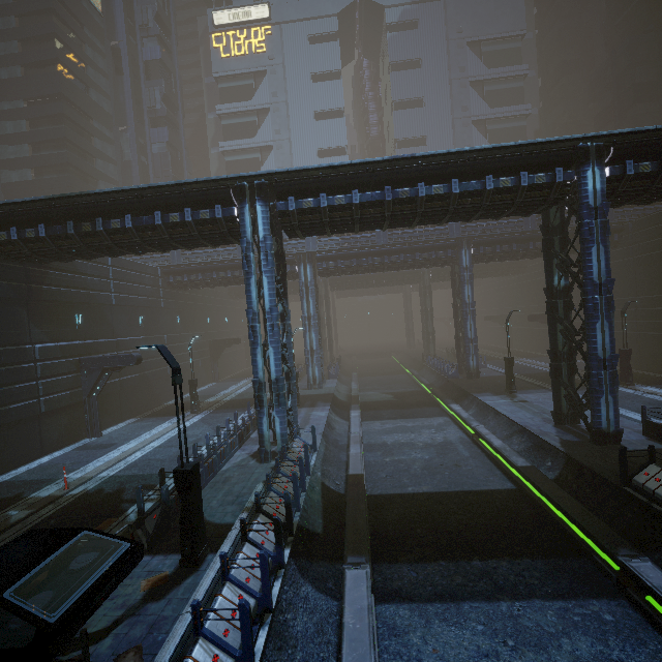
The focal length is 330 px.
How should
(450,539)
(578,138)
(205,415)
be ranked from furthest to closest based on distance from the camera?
(205,415), (578,138), (450,539)

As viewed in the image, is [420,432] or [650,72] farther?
[650,72]

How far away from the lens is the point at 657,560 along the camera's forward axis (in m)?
8.41

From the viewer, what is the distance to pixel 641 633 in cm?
688

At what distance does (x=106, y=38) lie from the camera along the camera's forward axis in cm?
4672

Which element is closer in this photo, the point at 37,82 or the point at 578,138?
the point at 578,138

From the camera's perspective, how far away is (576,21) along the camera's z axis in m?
49.9

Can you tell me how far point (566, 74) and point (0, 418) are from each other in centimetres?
7560

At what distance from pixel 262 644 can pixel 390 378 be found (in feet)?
108

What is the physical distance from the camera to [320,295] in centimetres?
4394

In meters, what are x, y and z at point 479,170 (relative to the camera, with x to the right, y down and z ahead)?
(5.91, -6.41, 13.19)

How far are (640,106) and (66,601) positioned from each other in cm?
6072

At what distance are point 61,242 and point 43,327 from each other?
6.15 metres

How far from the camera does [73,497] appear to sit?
12.7 m

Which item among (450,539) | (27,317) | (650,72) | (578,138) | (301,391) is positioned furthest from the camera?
(650,72)

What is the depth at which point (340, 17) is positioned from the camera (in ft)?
176

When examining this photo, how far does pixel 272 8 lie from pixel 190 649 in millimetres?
74781

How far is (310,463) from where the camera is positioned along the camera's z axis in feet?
45.4

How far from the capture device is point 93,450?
1788 cm

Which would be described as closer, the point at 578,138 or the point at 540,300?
the point at 578,138

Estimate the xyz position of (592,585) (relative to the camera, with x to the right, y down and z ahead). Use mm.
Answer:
(6411, 6259, 8125)

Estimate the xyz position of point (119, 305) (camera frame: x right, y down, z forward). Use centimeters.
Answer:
(-1531, -183, 2395)

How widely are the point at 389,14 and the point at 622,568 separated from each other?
232ft
